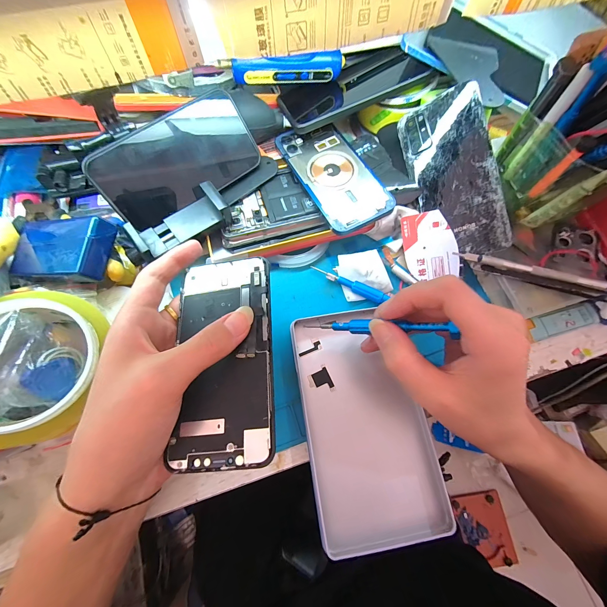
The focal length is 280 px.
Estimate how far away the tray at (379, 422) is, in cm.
23.5
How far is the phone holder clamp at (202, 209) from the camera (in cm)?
26.1
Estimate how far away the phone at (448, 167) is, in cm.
26.5
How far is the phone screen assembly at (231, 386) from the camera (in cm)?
19.0
